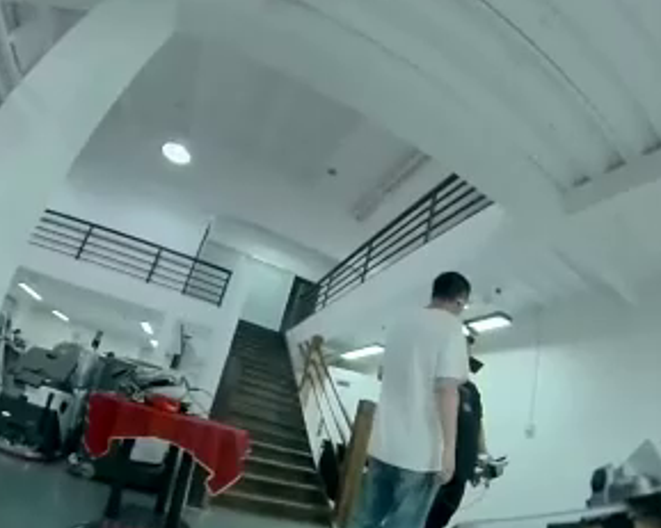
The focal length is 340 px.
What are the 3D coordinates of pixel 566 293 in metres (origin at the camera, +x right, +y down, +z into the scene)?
(2.214, 0.166, 2.907)

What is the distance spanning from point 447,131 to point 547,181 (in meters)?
0.760

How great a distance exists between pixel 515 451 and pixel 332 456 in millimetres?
1869

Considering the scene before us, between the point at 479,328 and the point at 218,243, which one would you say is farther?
the point at 218,243

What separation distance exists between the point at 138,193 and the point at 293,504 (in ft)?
22.083

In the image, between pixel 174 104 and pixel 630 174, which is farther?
pixel 174 104

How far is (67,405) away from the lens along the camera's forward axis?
7.921ft

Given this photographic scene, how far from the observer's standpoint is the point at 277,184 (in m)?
7.150

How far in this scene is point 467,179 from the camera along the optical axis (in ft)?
6.266

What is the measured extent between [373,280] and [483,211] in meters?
1.735

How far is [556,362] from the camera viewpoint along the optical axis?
2.736 meters

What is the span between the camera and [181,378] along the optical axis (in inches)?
79.59

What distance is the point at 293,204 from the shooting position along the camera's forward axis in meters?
7.245

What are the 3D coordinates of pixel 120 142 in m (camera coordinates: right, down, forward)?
(-3.958, -2.518, 6.281)

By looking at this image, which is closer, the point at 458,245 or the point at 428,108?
the point at 428,108

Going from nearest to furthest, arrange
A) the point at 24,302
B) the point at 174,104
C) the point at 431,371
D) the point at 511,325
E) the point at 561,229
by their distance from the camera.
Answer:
1. the point at 431,371
2. the point at 561,229
3. the point at 511,325
4. the point at 174,104
5. the point at 24,302

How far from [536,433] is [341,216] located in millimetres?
5725

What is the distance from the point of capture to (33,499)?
53.66 inches

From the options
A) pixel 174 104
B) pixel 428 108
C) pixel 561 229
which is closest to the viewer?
pixel 428 108

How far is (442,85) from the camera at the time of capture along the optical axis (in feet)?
5.717

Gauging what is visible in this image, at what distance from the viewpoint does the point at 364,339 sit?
5173 mm

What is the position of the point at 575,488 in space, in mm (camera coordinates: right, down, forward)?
(1978, 1636, 1957)

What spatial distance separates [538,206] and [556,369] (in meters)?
1.708
